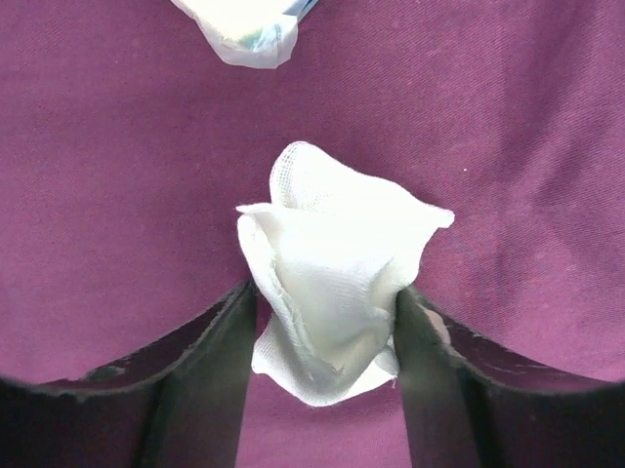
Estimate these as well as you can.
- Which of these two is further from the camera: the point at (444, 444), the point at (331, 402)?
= point at (331, 402)
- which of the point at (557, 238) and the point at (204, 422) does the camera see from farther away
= point at (557, 238)
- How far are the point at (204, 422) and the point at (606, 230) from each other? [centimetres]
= 13.4
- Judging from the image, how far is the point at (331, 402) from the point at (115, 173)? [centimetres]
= 10.4
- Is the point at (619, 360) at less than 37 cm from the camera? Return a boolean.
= true
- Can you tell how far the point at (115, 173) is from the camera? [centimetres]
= 14.3
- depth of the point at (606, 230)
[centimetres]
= 13.4
